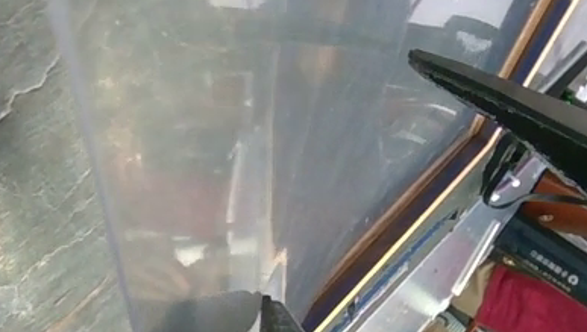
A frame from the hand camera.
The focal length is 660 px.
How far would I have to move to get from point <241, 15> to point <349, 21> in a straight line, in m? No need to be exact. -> Looks like 0.06 meters.
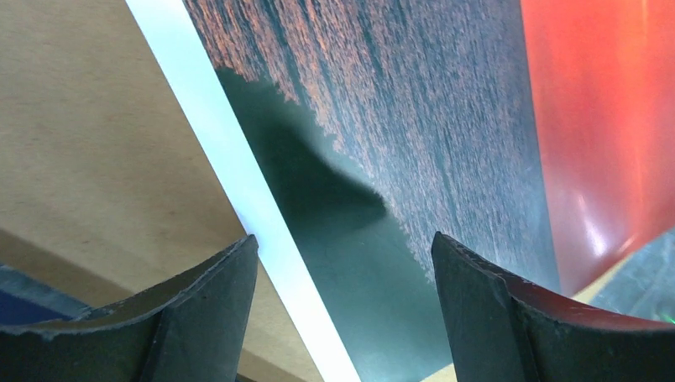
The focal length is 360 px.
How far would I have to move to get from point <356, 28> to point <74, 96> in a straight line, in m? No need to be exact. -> Looks like 0.10 meters.
